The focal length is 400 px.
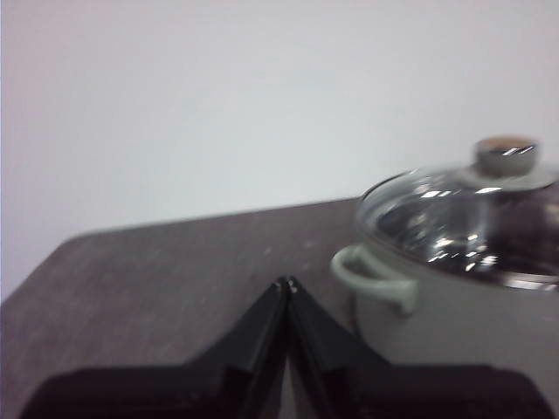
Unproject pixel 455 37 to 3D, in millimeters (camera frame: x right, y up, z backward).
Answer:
(315, 323, -742)

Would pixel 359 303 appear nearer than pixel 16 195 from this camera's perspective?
Yes

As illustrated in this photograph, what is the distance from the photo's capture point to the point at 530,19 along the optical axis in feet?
2.457

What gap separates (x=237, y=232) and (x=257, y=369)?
0.635 m

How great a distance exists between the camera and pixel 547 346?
232 millimetres

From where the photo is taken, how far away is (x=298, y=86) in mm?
743

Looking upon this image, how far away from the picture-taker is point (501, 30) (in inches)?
29.45

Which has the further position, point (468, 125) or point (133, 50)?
point (468, 125)

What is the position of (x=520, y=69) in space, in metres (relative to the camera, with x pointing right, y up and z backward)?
(0.459, 0.277, -0.782)

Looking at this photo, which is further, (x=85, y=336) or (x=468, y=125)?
(x=468, y=125)

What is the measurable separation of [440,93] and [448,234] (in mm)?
476

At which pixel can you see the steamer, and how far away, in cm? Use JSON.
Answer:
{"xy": [437, 324], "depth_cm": 26.5}

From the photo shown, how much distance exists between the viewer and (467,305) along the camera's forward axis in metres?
0.248

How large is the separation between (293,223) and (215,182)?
0.186 metres

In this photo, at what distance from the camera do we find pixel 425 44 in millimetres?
742

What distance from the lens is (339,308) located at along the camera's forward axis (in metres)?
0.457

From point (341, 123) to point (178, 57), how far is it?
32.3cm

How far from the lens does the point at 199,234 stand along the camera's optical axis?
2.367 feet
